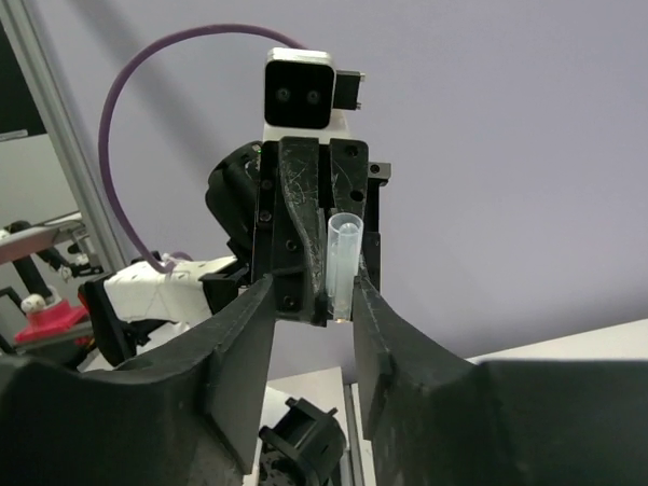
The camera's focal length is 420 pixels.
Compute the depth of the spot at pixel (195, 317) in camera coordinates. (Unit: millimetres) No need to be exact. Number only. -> 404
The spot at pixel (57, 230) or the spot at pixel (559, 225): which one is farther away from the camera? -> spot at pixel (57, 230)
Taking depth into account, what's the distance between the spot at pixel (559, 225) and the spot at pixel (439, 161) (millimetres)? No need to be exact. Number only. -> 238
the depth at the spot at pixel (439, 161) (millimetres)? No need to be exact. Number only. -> 659
